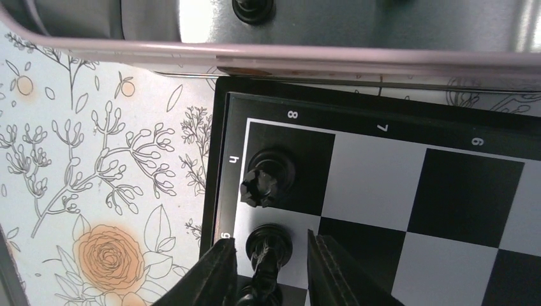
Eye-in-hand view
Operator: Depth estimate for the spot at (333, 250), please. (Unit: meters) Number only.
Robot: 0.079
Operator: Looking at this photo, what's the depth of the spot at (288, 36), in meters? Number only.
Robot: 0.107
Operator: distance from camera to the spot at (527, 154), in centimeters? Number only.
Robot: 9.0
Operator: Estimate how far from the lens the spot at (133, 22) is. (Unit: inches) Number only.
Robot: 4.5
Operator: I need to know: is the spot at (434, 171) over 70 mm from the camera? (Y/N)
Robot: Y.
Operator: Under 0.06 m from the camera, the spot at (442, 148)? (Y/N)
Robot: N.
